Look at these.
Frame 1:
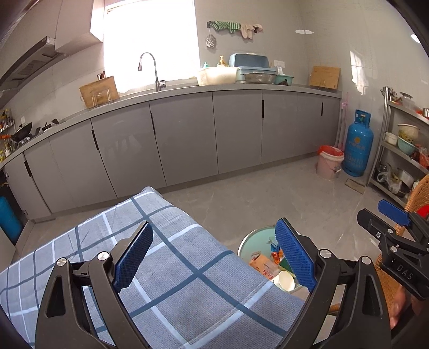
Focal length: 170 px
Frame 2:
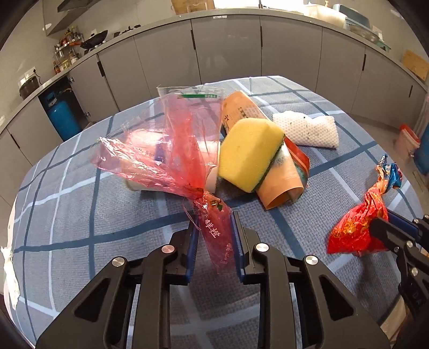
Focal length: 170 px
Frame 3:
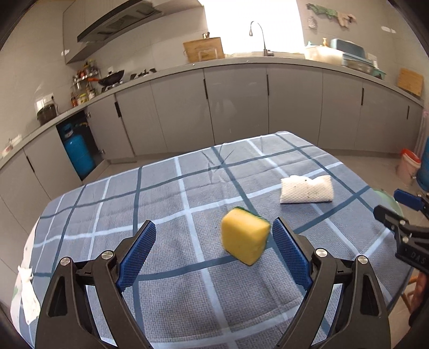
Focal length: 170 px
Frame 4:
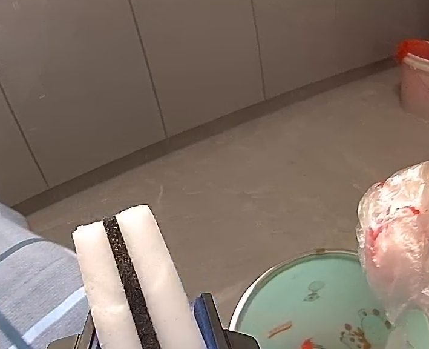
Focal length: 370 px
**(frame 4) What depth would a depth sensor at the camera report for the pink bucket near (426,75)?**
Roughly 1.170 meters.

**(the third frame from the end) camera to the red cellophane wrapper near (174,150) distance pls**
It's 0.098 meters away.

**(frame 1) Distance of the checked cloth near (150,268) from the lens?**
It's 0.269 meters away.

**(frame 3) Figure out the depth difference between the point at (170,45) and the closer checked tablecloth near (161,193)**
Just about 0.944 meters.

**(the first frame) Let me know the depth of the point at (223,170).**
Approximately 1.354 meters.

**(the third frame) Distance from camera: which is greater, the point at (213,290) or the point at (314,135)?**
That would be the point at (314,135).

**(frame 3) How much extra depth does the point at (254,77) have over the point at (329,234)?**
The gap is 0.738 meters.

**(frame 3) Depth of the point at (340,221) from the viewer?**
It's 0.209 meters away.

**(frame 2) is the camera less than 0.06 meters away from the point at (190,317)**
no

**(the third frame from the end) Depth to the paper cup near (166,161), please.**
Somewhere near 0.100 meters.

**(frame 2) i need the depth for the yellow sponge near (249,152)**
That's 0.138 meters.

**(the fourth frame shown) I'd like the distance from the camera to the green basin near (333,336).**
About 0.474 meters.

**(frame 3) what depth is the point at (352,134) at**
That's 0.992 meters.

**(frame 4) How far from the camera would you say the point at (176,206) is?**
The depth is 1.098 meters.

